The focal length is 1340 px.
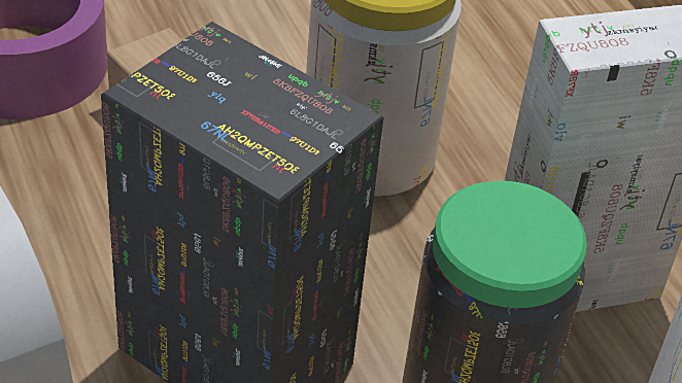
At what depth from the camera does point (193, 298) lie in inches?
23.51

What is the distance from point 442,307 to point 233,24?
0.347 meters

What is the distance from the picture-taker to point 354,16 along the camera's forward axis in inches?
26.62

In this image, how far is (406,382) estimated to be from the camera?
2.108 ft

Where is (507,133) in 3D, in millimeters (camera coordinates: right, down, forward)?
(101, -35, 809)

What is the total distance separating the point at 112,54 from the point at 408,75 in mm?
182

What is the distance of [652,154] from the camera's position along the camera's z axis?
0.635 metres

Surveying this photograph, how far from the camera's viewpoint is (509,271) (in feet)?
1.839

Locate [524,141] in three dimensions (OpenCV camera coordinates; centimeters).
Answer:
(8.9, -2.4, 64.4)

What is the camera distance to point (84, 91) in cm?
80.0

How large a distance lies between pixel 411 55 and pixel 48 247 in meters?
0.218

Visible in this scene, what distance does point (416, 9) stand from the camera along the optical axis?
26.41 inches

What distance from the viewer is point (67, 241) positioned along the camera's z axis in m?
0.720

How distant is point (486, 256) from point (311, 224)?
76 mm

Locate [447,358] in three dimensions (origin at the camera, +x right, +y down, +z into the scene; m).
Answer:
(0.047, 0.075, 0.595)

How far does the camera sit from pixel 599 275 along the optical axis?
2.267 feet
